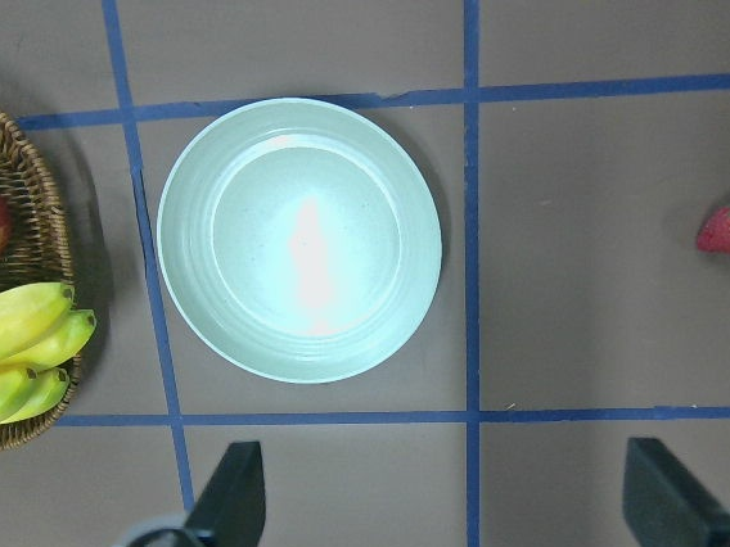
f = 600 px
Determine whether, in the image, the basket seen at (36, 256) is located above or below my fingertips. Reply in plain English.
The basket seen at (36, 256) appears above the fingertips in the image.
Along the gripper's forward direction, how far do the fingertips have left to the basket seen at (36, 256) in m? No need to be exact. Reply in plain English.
Looking down the gripper's axis, the fingertips are behind the basket seen at (36, 256) by 0.29 meters.
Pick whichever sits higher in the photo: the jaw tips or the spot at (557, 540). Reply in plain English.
In the photo, the jaw tips appear higher than the spot at (557, 540).
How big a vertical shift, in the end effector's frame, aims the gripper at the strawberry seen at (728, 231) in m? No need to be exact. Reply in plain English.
The up/down move of the end effector in its own frame that lines it up with the strawberry seen at (728, 231) is 0.04 meters up.
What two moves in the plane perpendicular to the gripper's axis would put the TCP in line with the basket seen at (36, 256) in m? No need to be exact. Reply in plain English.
Depth aside, aligning with the basket seen at (36, 256) needs a move of 0.29 meters to the left and 0.02 meters up.
